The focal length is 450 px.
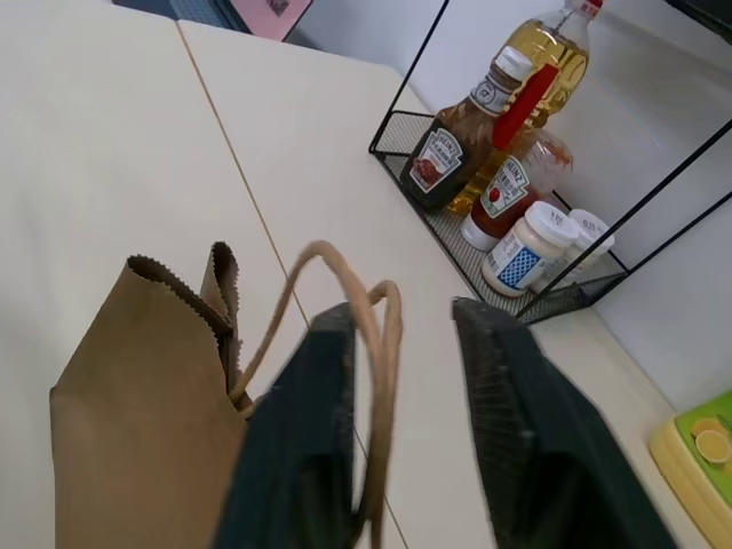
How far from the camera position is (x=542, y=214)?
0.473 meters

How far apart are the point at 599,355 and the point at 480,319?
1.755 feet

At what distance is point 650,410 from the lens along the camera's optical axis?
513 mm

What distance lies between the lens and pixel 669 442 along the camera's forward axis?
43.7cm

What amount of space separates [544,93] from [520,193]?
11.0cm

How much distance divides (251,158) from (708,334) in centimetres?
54.6

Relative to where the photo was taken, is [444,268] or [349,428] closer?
[349,428]

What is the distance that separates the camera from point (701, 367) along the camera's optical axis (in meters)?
0.513

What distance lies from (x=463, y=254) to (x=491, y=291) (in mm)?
57

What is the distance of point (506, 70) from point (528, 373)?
47.9cm

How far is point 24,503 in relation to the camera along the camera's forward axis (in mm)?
220

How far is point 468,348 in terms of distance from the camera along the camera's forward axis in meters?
0.086

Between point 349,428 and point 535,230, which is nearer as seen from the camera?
point 349,428

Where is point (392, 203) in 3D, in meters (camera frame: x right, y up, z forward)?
(0.039, 0.087, 0.553)

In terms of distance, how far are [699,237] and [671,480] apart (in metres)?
0.263

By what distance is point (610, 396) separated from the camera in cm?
49.6

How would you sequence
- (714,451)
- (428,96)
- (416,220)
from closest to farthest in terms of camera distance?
(714,451) < (416,220) < (428,96)

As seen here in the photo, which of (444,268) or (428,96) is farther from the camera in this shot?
(428,96)

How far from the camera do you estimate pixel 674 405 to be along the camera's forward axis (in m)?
0.537

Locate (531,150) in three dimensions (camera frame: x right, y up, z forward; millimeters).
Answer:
(187, 137, 496)

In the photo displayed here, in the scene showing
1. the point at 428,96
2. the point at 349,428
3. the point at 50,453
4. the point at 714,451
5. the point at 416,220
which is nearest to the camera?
the point at 349,428

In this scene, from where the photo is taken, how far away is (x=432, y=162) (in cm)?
53.3

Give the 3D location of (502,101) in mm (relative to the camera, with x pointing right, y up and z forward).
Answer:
(154, 188, 488)
